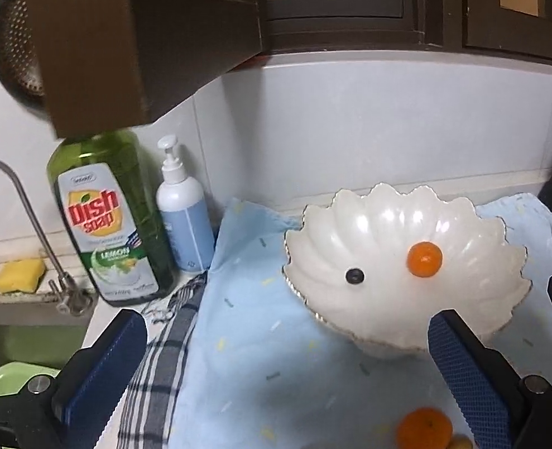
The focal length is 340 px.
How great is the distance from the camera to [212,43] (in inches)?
7.75

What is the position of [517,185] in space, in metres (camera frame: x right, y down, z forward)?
(0.430, -0.066, 0.499)

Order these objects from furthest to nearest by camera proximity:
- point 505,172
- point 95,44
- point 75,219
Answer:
point 505,172
point 75,219
point 95,44

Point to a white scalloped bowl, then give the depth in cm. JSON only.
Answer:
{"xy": [403, 271], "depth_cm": 41.2}

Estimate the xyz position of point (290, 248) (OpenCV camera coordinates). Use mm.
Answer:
(16, 27, 387)

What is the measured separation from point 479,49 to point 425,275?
386mm

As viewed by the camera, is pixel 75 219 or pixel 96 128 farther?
pixel 75 219

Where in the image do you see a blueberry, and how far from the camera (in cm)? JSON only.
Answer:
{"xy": [354, 276], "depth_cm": 40.1}

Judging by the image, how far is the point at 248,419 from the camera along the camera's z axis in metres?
0.274

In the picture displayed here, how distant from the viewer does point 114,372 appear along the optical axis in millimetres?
84

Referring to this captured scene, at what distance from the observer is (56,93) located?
0.126m

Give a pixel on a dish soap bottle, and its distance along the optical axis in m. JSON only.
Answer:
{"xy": [113, 220], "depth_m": 0.345}

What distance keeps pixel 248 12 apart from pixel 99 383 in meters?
0.331

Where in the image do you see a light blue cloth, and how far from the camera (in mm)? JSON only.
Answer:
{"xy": [269, 393], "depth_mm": 296}

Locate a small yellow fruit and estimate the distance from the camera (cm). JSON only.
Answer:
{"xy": [459, 448], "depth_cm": 20.8}

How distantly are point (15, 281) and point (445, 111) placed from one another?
2.368 ft

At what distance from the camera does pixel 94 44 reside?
0.368 feet

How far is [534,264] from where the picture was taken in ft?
1.262

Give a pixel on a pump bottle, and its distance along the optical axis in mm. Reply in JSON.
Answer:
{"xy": [186, 214], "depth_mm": 397}

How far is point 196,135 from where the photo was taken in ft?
1.381

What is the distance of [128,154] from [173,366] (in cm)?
22.6

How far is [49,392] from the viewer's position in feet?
0.205

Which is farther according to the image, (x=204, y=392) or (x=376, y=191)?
(x=376, y=191)
